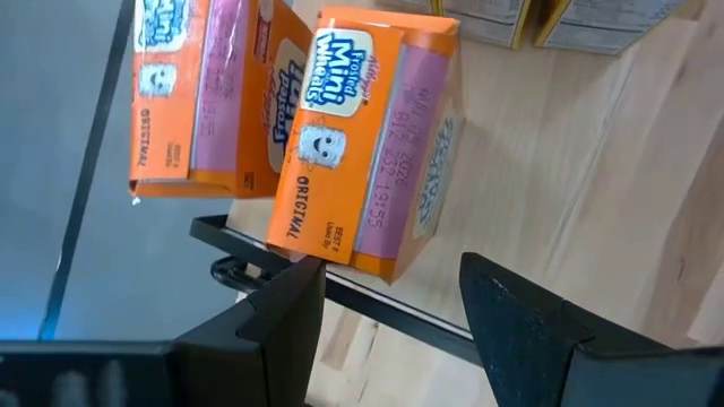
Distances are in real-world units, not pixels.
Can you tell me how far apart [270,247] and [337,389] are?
1.132ft

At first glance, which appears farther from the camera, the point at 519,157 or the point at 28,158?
the point at 28,158

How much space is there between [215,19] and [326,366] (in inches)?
14.68

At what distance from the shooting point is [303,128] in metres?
0.102

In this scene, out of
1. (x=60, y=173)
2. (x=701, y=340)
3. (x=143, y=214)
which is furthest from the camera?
(x=60, y=173)

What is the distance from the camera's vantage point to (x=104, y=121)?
155.4 cm

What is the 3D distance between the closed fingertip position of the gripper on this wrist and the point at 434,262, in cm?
11.5

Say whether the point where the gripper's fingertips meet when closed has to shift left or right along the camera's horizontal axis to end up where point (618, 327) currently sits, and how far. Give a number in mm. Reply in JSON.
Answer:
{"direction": "right", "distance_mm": 35}

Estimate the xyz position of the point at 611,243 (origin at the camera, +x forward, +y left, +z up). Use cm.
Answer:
(32.4, -22.0, -3.3)

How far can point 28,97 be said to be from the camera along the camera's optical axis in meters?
1.654

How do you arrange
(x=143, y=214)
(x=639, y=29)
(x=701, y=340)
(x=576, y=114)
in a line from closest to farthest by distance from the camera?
(x=639, y=29)
(x=576, y=114)
(x=701, y=340)
(x=143, y=214)

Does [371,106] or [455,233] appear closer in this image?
[371,106]

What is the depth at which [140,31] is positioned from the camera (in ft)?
0.376

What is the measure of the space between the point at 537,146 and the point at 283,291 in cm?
17.4

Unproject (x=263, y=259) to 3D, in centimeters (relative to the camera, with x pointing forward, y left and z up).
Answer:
(21.4, 5.9, -3.1)

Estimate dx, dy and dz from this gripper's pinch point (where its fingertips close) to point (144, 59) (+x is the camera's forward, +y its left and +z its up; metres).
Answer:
(0.003, 0.079, 0.065)

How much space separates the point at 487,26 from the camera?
0.181m

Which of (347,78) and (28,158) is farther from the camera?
(28,158)

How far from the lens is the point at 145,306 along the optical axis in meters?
1.531

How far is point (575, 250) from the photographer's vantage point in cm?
33.2

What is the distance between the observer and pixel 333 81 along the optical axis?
9.9 centimetres

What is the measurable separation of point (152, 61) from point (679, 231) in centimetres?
39.5

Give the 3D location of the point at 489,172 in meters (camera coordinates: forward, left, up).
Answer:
(0.208, -0.071, 0.019)

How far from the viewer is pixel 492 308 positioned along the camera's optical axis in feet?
0.278

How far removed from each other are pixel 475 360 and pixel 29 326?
229.0 centimetres

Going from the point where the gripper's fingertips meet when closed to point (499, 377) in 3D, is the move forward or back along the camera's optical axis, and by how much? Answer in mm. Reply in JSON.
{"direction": "back", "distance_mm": 27}

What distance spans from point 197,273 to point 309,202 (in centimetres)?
152.9
